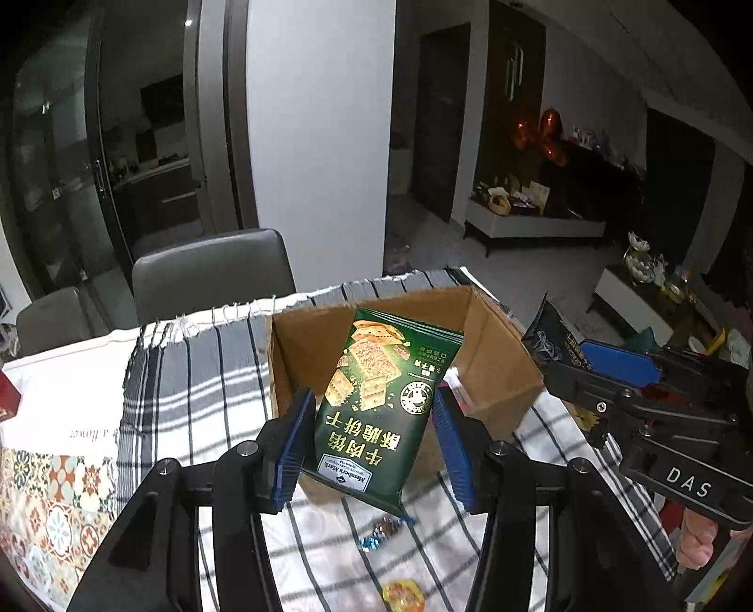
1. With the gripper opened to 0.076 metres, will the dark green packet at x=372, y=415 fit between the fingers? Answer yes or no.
yes
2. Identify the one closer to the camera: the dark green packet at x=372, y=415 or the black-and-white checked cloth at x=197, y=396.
Looks like the dark green packet.
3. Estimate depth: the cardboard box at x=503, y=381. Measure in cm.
Roughly 29.3 centimetres from the viewpoint.
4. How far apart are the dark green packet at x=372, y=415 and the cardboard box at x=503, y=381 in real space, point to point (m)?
About 0.233 metres, straight-line.
